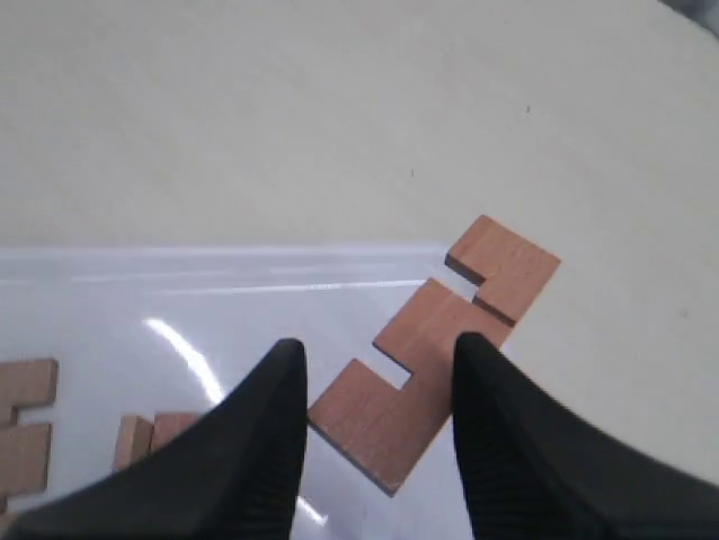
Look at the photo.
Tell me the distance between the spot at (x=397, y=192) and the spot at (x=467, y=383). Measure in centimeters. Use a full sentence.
The Euclidean distance from the spot at (x=397, y=192) to the spot at (x=467, y=383) measures 18.8 centimeters.
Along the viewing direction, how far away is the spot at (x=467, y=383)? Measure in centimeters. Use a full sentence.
Along the camera's viewing axis, the spot at (x=467, y=383) is 10.4 centimeters out.
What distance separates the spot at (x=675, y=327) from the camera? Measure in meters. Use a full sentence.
Looking through the camera, the spot at (x=675, y=327) is about 0.272 meters away.
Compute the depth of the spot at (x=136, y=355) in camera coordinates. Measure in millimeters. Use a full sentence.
The spot at (x=136, y=355) has a depth from the camera of 227 millimeters.
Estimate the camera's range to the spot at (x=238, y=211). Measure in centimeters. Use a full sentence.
Seen from the camera, the spot at (x=238, y=211) lies at a depth of 26.4 centimeters.
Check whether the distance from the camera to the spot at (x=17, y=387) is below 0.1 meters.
no
